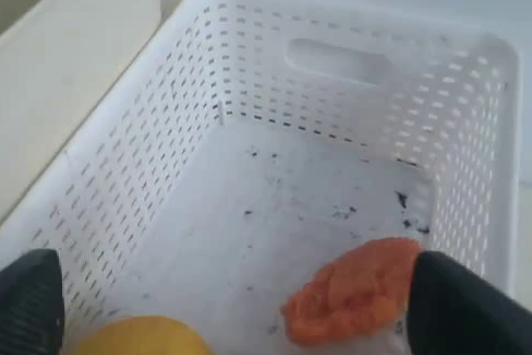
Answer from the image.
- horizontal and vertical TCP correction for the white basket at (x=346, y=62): 2.2 inches right and 0.6 inches up
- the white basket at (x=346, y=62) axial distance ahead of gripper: 6.1 inches
